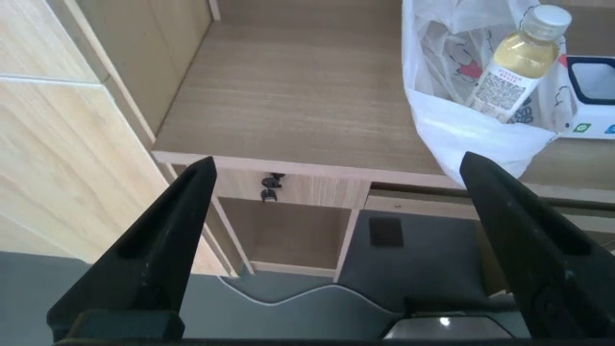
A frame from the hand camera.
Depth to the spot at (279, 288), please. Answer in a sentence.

I'd say 101 centimeters.

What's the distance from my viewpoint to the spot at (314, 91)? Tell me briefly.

Roughly 50 centimeters from the viewpoint.

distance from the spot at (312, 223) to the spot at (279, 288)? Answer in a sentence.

I'd say 24 centimeters.

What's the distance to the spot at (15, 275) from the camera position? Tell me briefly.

Somewhere near 105 centimeters.

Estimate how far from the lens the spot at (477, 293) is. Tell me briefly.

Somewhere near 101 centimeters.

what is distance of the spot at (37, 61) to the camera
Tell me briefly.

Around 32 centimeters.

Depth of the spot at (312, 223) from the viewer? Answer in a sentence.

I'd estimate 100 centimeters.

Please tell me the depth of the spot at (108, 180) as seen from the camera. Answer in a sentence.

It's roughly 52 centimeters from the lens.

